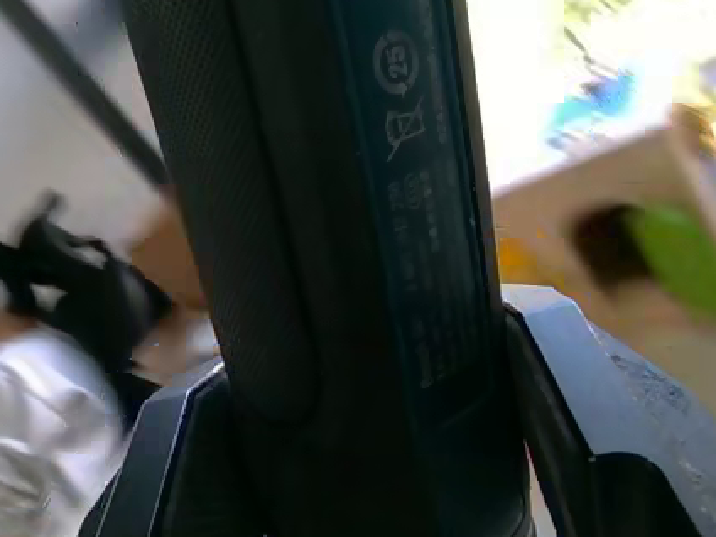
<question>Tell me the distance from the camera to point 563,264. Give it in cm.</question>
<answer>32.7</answer>
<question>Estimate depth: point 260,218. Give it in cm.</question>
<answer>6.4</answer>
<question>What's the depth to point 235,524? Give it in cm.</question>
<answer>7.4</answer>
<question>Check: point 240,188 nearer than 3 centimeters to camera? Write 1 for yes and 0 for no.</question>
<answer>0</answer>
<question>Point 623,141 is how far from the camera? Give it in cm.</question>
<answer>28.5</answer>
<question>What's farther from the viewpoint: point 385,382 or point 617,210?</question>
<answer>point 617,210</answer>
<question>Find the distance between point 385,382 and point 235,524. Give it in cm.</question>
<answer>2.5</answer>
